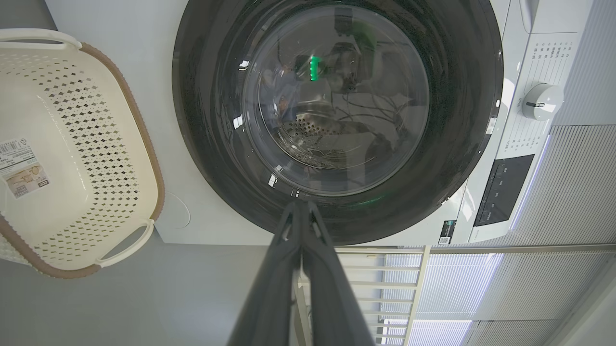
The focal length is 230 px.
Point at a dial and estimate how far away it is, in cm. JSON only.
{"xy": [541, 100], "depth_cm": 29.3}
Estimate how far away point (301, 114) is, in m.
0.371
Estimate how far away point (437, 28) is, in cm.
26.6
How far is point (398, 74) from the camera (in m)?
0.320
